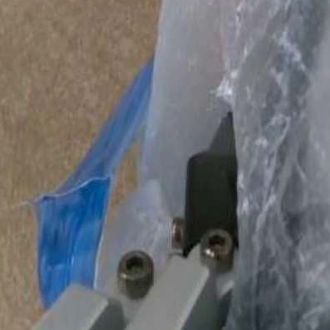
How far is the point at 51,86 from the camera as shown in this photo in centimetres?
41.0

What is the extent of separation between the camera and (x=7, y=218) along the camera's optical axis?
1.296 feet

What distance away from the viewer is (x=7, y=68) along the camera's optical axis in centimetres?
41.5

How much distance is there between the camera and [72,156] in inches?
15.73

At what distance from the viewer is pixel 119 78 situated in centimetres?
40.7

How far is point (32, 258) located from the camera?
0.39m

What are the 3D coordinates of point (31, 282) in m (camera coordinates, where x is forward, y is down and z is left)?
(0.385, 0.080, 0.120)

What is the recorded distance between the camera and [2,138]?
40.6 centimetres

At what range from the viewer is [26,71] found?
0.41 m

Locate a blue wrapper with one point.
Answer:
[73, 229]
